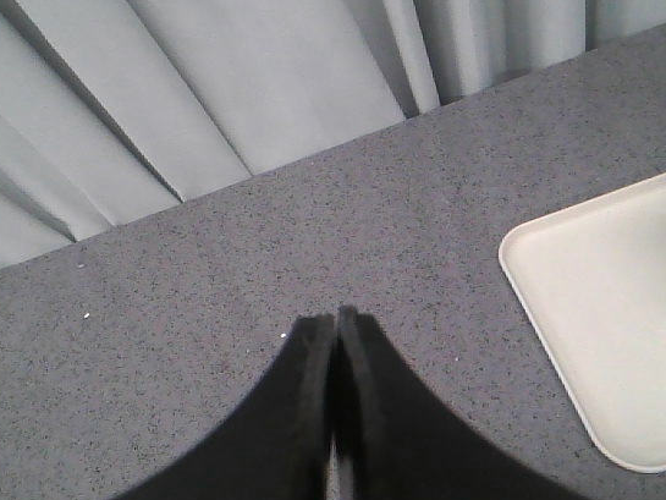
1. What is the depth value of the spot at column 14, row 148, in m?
The camera is 0.613 meters from the spot at column 14, row 148.
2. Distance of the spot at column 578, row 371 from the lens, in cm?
45.1 centimeters.
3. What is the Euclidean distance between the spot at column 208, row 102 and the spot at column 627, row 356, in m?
Roughly 0.458 meters in a straight line.
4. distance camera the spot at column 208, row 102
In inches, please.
That's 24.8 inches.
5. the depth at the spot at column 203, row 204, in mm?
About 693 millimeters.
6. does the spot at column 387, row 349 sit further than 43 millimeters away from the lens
yes
